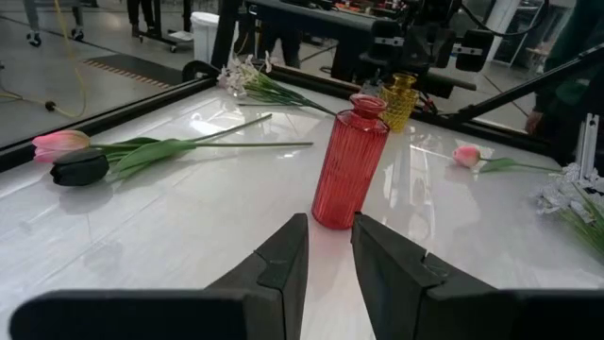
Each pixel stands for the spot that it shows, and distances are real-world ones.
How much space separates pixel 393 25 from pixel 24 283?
0.550m

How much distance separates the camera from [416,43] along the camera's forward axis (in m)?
0.466

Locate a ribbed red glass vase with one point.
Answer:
(349,161)

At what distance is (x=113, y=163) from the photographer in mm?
325

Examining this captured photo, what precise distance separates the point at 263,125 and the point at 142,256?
30.6 cm

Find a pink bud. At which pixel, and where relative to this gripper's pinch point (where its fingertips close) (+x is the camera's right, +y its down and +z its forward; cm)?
(61,143), offset (-24.9, -4.9, 18.8)

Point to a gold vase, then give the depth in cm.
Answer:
[401, 99], 56.8 cm

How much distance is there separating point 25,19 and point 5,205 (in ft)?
16.393

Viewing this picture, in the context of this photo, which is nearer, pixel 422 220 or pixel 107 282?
pixel 107 282

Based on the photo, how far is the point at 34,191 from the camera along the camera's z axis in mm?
290

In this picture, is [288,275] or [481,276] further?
[481,276]

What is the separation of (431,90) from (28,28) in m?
4.676

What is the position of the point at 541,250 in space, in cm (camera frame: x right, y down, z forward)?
(28.1, 9.2, 36.0)

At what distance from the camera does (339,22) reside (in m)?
0.944

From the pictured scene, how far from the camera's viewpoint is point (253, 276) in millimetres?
63

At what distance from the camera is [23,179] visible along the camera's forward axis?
0.299 metres

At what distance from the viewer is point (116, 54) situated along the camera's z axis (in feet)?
11.381

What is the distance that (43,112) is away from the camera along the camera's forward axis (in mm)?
2106

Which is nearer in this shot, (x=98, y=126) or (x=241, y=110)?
(x=98, y=126)

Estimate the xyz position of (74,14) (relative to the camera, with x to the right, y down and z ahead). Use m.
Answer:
(-2.976, -2.044, 3.905)
